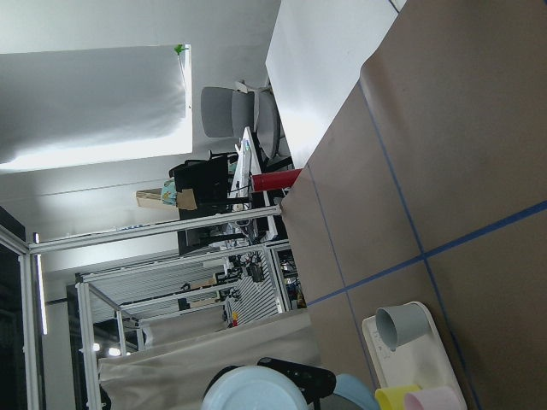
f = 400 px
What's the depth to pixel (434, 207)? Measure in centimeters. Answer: 68.9
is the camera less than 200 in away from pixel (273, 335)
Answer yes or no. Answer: yes
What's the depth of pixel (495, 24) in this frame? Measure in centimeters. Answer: 51.3
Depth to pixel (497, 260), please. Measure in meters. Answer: 0.574
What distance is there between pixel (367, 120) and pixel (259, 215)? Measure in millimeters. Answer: 779
